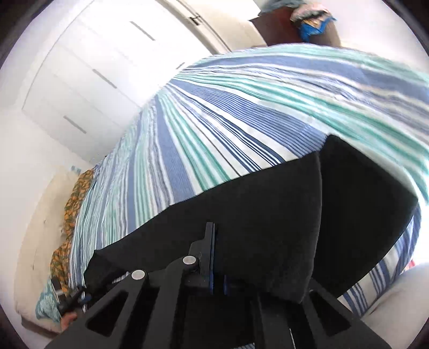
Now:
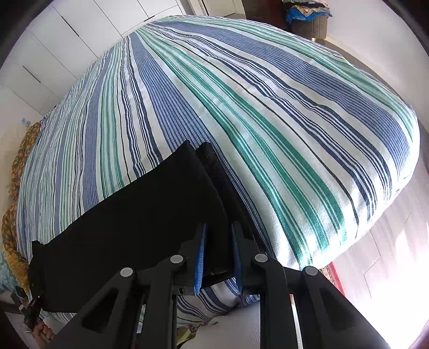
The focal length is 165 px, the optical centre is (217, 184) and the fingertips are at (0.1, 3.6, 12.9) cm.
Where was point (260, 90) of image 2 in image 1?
[344, 96]
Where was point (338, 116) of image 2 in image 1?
[403, 100]
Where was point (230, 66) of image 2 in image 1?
[309, 83]
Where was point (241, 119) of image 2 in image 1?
[346, 120]
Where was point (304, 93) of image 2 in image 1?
[373, 91]
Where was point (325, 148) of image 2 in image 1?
[408, 124]
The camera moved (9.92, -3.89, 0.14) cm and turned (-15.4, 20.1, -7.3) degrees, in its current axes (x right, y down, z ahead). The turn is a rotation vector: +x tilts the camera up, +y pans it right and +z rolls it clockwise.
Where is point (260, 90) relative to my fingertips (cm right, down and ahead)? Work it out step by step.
Same point in image 1: (344, 96)
Lens distortion: too large to triangulate
Depth ≈ 20.0 cm
Right of the camera ≈ 6.1 cm
Down from the camera ≈ -13.2 cm
Offset = (right, down, depth) - fingertips = (6.1, -13.2, 20.0) - (0.1, 3.6, 12.9) = (6.0, -16.8, 7.1) cm
Between the fingers? no
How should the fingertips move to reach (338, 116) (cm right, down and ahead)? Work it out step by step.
Same point in image 1: (403, 100)
Lens distortion: too large to triangulate
Depth ≈ 14.6 cm
Right of the camera ≈ 14.6 cm
Down from the camera ≈ -8.2 cm
Offset = (right, down, depth) - fingertips = (14.6, -8.2, 14.6) - (0.1, 3.6, 12.9) = (14.5, -11.8, 1.7) cm
Between the fingers? no
